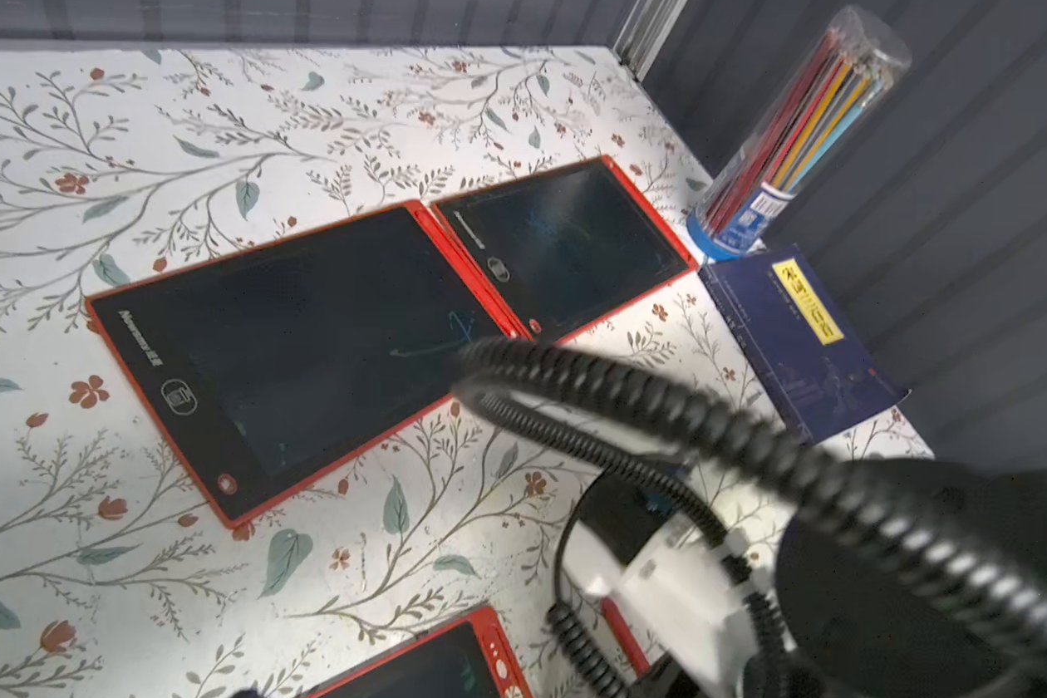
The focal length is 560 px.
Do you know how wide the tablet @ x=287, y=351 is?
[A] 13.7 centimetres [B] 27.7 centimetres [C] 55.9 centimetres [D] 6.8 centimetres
[A] 13.7 centimetres

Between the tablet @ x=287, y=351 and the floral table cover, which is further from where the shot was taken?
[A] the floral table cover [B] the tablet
[B] the tablet

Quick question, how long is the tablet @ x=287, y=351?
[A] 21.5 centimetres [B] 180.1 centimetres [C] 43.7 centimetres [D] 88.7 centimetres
[A] 21.5 centimetres

